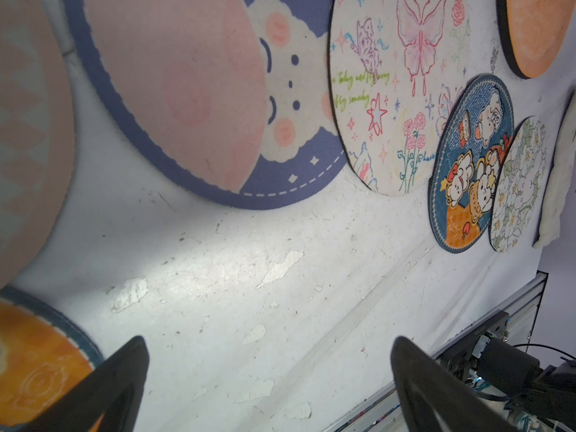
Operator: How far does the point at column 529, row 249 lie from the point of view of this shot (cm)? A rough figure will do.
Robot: Around 46cm.
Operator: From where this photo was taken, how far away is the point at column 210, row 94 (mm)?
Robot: Around 118mm.
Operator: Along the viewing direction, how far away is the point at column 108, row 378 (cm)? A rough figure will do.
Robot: Around 7cm.
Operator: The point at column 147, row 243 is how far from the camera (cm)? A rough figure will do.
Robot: Around 12cm.
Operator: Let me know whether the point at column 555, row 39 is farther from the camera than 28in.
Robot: No.
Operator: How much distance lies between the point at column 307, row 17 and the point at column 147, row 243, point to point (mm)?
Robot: Around 145mm.
